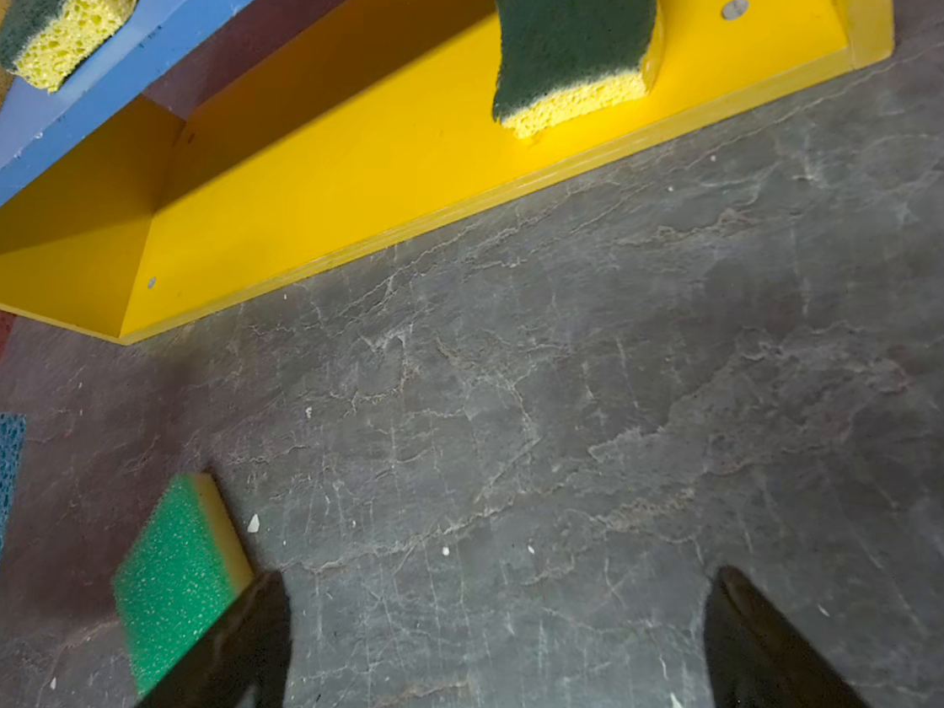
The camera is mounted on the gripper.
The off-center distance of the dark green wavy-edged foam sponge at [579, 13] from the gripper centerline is 35 mm to the right.
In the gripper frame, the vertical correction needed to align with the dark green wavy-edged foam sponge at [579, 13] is 77 mm up.
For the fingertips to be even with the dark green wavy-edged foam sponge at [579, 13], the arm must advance 187 mm.
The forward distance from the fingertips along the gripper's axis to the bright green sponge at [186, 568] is 127 mm.
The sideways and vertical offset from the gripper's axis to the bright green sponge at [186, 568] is 149 mm to the left and 152 mm down.
